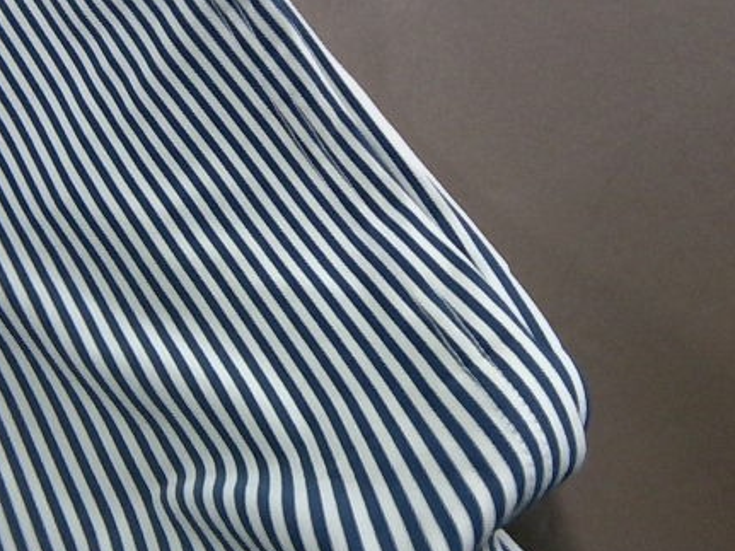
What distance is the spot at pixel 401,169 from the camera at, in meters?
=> 0.274 meters
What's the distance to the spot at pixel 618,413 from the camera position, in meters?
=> 0.255 meters
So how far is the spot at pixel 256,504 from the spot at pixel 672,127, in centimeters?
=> 18.6 centimeters
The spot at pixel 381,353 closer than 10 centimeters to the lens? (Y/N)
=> N
